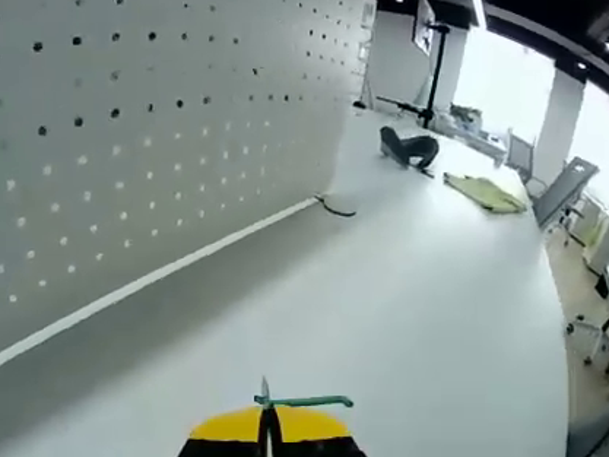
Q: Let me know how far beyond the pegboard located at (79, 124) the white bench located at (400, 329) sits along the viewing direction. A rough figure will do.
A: 5 in
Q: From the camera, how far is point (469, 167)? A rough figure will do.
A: 40 in
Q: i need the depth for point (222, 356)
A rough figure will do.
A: 8 in
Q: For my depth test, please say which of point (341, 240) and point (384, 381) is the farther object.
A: Point (341, 240)
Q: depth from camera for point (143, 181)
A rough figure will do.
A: 8 in
